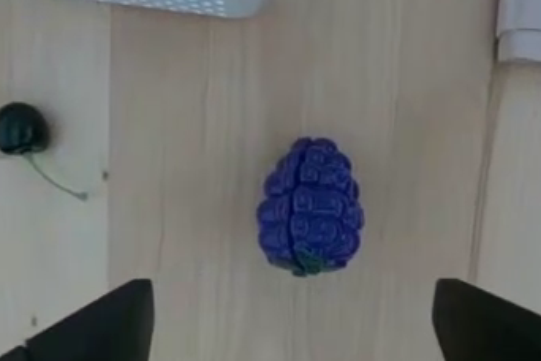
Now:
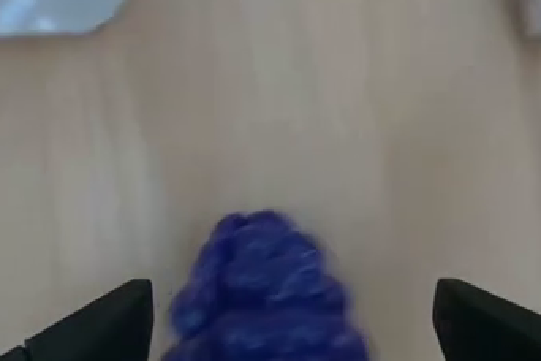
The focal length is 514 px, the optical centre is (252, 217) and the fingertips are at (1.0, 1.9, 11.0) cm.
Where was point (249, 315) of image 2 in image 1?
[309, 190]
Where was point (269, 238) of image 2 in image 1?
[324, 154]
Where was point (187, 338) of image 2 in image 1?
[273, 197]
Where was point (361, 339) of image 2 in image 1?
[362, 210]
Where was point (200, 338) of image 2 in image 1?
[283, 197]
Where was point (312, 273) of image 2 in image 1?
[343, 175]
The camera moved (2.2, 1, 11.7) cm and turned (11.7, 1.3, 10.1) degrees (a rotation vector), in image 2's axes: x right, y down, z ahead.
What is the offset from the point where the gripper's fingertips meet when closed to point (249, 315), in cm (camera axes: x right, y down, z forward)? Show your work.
Match in image 1: (309, 190)
Lens distortion: small
With the camera's turn undone = (309, 190) rotated by (-11.7, -1.3, -10.1) degrees = (301, 286)
Shift in x = 301 - 249 = 52 px
Pixels from centre = 301 - 252 = 49 px
Depth = (focal length * move right - pixels from centre * move ahead) / shift = (514 * 2.2 - 49 * 11.7) / 52 = (1130.8 - 573.3) / 52 = 557.5 / 52 = 10.7 cm
Right of the camera = (x - centre x) * depth / focal length = (249 - 252) * 10.7 / 514 = -0.1 cm
Down from the camera = (y - centre y) * depth / focal length = (315 - 217) * 10.7 / 514 = 2.0 cm
Offset = (right, down, depth) - fingertips = (-0.1, 2.0, 10.7) - (1.0, 1.9, 11.0) = (-1.1, 0.1, -0.3) cm
Between the fingers? yes
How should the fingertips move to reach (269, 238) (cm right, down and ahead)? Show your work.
Match in image 1: (324, 154)
Lens distortion: small
With the camera's turn undone = (324, 154) rotated by (-11.7, -1.3, -10.1) degrees = (309, 248)
Shift in x = 309 - 269 = 40 px
Pixels from centre = 309 - 252 = 57 px
Depth = (focal length * move right - pixels from centre * move ahead) / shift = (514 * 2.2 - 57 * 11.7) / 40 = (1130.8 - 666.9) / 40 = 463.9 / 40 = 11.6 cm
Right of the camera = (x - centre x) * depth / focal length = (269 - 252) * 11.6 / 514 = 0.4 cm
Down from the camera = (y - centre y) * depth / focal length = (238 - 217) * 11.6 / 514 = 0.5 cm
Offset = (right, down, depth) - fingertips = (0.4, 0.5, 11.6) - (1.0, 1.9, 11.0) = (-0.6, -1.4, 0.6) cm
Between the fingers? maybe
